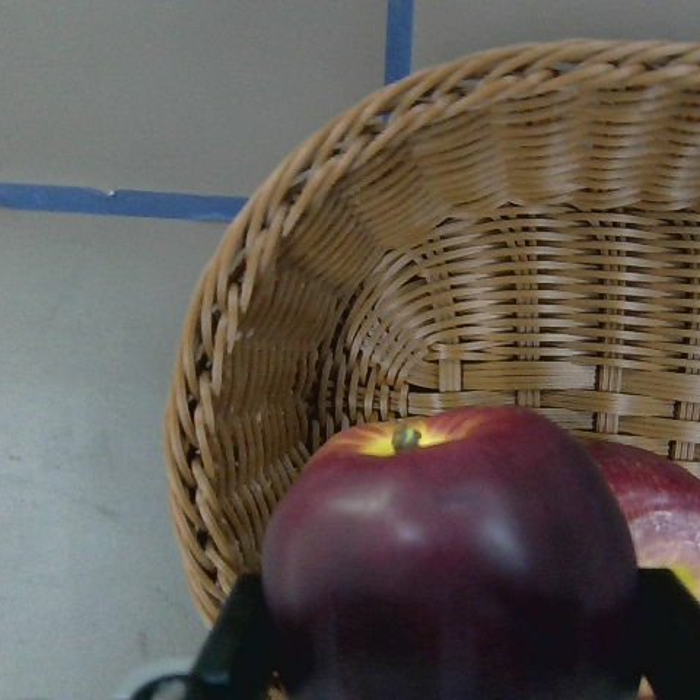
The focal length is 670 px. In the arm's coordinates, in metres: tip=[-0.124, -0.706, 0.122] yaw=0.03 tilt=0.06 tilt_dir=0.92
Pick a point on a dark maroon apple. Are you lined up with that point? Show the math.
Dark maroon apple: pixel (449, 570)
Going straight down, the gripper lands at: (452, 598)
Offset right in the picture ≈ -0.003 m
Offset up in the picture ≈ 0.018 m
Picture right, in the arm's axes = (cos(yaw), sin(yaw)) = (cos(0.03), sin(0.03)) = (1.000, 0.030)
Picture up, in the arm's axes = (-sin(yaw), cos(yaw)) = (-0.030, 1.000)
Move = offset right × picture right + offset up × picture up = -0.003 × (1.000, 0.030) + 0.018 × (-0.030, 1.000) = (-0.004, 0.018) m
New position = tip + move = (-0.124, -0.706) + (-0.004, 0.018) = (-0.128, -0.688) m
Distance to move = √((-0.004)² + 0.018²) = 0.018 m
Lined up (within 0.02 m)? 0.018 < 0.02, so yes
